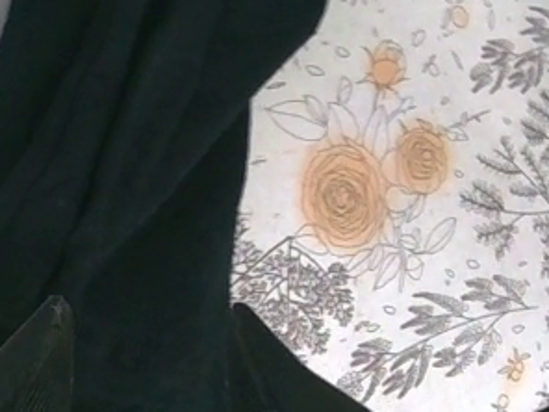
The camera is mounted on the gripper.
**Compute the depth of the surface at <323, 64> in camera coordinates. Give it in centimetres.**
30.1 centimetres

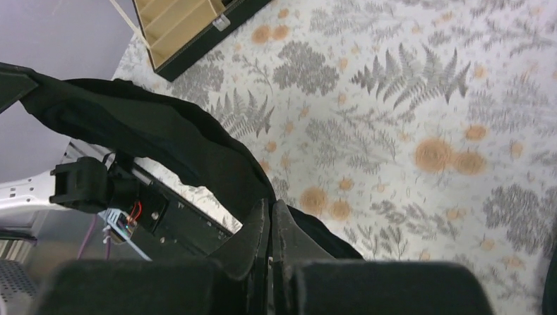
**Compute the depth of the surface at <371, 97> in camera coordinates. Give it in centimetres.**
45.1 centimetres

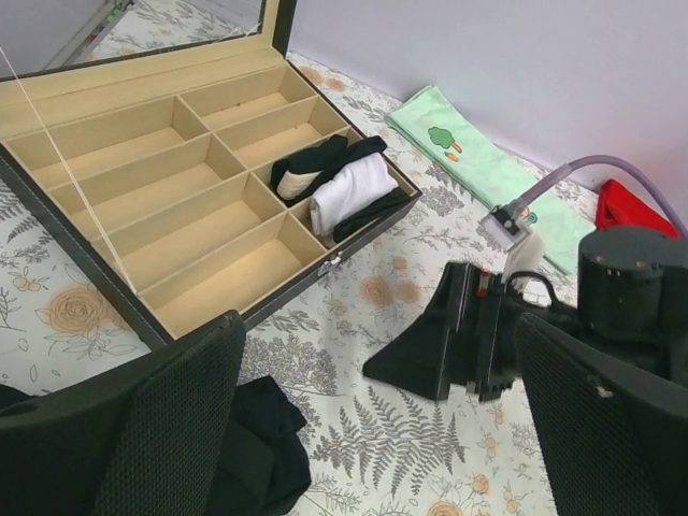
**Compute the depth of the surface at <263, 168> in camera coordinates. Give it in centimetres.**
49.0 centimetres

